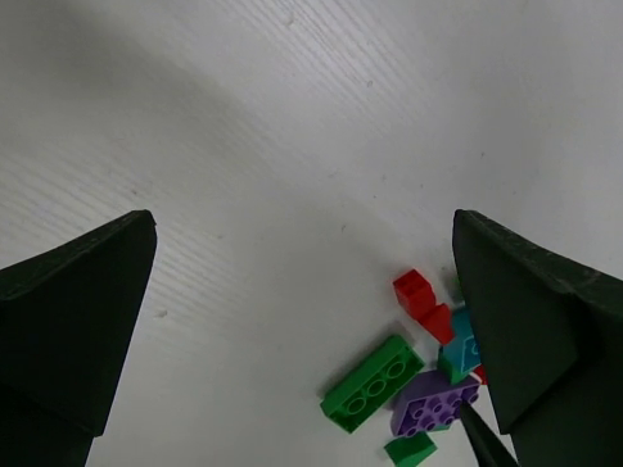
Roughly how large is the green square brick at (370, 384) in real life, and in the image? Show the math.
Physical span ≈ 6.3 cm
Opposite edges: (331, 420), (410, 349)
Span in pixels = √((410 - 331)² + (420 - 349)²) = 106 px
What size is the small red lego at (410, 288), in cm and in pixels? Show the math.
Physical span ≈ 2.7 cm
Opposite edges: (401, 275), (428, 312)
Span in pixels = √((428 - 401)² + (312 - 275)²) = 46 px
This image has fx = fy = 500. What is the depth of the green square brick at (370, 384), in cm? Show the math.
Distance from the camera = focal length × physical span / span in pixels = 500 × 6.3 / 106 = 29.7 cm
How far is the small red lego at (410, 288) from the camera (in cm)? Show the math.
Distance from the camera = focal length × physical span / span in pixels = 500 × 2.7 / 46 = 29.3 cm
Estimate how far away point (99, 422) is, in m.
0.113
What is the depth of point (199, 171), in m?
0.206
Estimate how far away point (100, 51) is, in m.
0.172
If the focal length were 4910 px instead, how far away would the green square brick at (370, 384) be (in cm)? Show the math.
Distance from the camera = focal length × physical span / span in pixels = 4910 × 6.3 / 106 = 291.8 cm
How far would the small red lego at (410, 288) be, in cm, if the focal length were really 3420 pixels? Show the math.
Distance from the camera = focal length × physical span / span in pixels = 3420 × 2.7 / 46 = 200.7 cm
